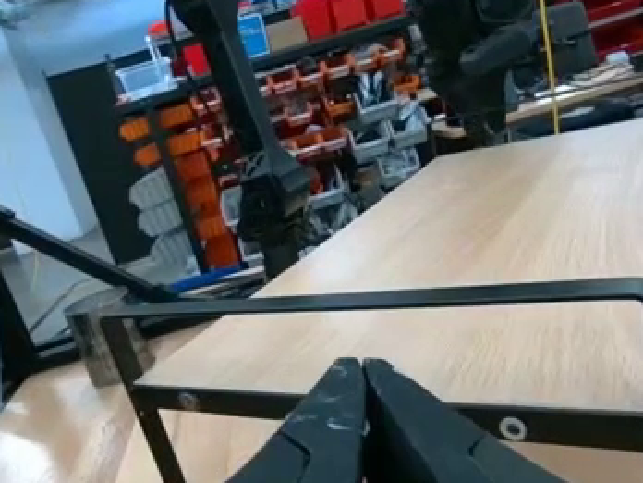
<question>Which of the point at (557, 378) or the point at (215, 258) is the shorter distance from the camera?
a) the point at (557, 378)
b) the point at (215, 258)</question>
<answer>a) the point at (557, 378)</answer>
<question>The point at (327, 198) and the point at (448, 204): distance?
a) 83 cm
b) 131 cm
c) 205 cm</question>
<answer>c) 205 cm</answer>
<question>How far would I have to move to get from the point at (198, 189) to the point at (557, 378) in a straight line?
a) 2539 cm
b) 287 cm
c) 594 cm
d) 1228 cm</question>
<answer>b) 287 cm</answer>
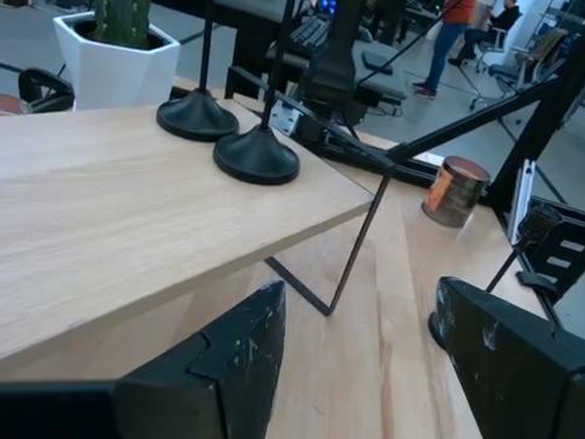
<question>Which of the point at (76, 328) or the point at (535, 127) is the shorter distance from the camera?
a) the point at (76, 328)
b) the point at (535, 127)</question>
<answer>a) the point at (76, 328)</answer>
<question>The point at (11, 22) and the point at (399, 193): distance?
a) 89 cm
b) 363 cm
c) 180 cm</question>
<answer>b) 363 cm</answer>
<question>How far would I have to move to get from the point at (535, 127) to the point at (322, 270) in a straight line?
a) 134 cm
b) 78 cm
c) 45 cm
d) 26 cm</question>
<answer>c) 45 cm</answer>
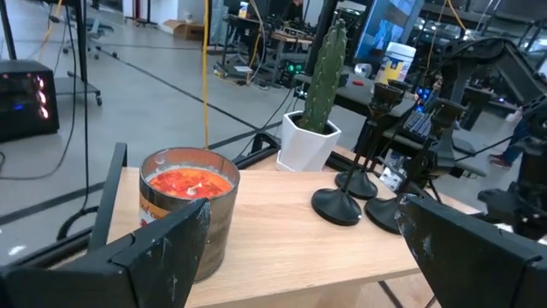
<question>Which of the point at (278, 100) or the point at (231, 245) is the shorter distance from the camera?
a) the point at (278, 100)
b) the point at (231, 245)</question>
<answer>b) the point at (231, 245)</answer>
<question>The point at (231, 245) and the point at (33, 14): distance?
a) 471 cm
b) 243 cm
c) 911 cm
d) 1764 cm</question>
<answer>a) 471 cm</answer>
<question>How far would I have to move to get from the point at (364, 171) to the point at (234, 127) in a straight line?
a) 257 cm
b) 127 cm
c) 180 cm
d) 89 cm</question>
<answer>a) 257 cm</answer>
